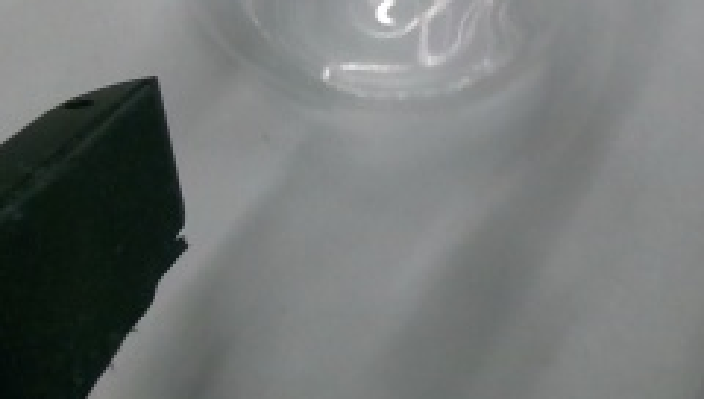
Tell me how far into the scene the surface at (558, 350) sits, measured from the camera. Measure in inches.
Answer:
The camera is 4.6in from the surface at (558, 350).
How far off is the surface at (538, 379) from the surface at (511, 280)? Measure in inches.
Answer:
Straight line: 0.7in.
How far from the camera would you say the surface at (532, 253) is? Measure in inches.
Answer:
4.9in or so.
how much further is the surface at (538, 379) than the surface at (121, 303) from the cam
Measure in inches.
Answer:
It's 1.4in farther away.
How far apart are the surface at (558, 350) and the surface at (564, 80) in real space, point to point? Measure in inches.
Answer:
Estimated: 2.3in.
